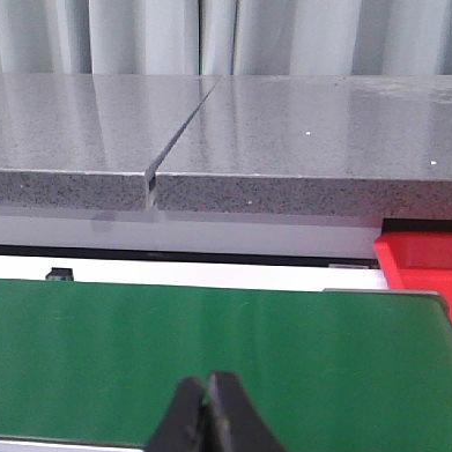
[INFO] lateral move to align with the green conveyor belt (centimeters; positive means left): -7.4
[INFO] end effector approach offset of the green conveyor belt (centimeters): 16.5
